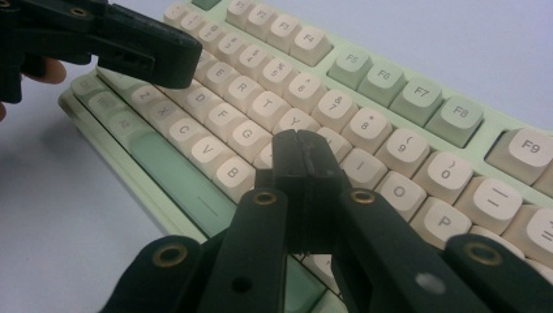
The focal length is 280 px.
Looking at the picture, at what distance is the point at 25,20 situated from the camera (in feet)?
0.32

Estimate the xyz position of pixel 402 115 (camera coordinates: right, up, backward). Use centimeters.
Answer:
(6.0, 1.9, -13.5)

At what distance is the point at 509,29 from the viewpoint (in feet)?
0.65

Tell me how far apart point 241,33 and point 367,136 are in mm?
107

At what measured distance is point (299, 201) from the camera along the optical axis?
81 millimetres

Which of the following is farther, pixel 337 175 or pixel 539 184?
pixel 539 184

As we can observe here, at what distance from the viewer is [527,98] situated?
0.17m

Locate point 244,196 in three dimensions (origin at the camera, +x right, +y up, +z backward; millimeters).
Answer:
(-8, -10, -74)

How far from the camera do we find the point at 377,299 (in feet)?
0.18

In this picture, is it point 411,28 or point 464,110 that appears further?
point 411,28

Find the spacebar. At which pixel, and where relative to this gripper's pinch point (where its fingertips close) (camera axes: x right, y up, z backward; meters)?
(175,176), offset (-0.057, -0.003, -0.022)

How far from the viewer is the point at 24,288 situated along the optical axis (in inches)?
5.59

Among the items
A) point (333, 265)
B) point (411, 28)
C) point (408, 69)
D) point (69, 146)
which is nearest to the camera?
point (333, 265)

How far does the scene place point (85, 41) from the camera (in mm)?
108

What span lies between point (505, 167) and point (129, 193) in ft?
0.60

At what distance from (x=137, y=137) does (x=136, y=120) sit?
0.01 metres

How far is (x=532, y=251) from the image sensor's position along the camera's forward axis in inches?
3.92

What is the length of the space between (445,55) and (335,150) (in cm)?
12.8
